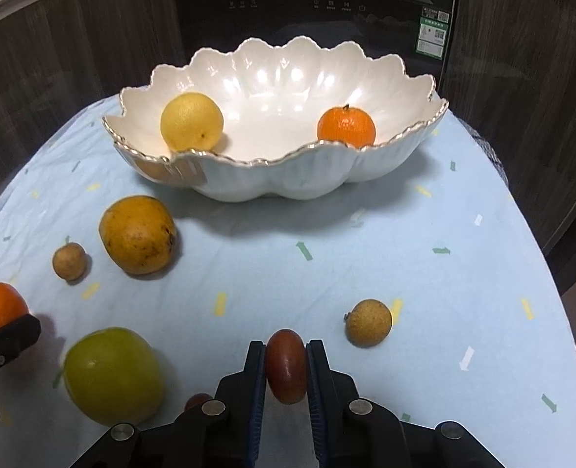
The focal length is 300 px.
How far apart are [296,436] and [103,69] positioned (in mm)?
733

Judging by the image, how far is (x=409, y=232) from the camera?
0.19m

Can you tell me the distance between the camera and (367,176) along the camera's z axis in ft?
0.63

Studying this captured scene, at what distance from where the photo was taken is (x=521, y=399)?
0.361 feet

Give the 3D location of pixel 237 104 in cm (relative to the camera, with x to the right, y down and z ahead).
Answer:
(-5.6, -14.8, 31.9)

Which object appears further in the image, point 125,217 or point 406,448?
point 125,217

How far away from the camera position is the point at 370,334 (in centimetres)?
13.4

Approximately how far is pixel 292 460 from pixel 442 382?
83mm

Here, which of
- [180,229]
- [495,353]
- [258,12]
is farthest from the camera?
[258,12]

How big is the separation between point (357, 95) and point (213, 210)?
0.669ft

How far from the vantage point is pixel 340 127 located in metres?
0.22

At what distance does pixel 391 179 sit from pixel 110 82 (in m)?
0.65

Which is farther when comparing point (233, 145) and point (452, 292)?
point (233, 145)

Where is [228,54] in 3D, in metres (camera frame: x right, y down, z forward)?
(-0.071, -0.222, 0.321)

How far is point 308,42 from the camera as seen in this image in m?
0.32

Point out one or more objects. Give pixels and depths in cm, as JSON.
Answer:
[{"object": "red fruit", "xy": [286, 367], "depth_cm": 10.5}]

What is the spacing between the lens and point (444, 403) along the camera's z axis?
0.386 ft

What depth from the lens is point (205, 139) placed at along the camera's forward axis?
0.757ft
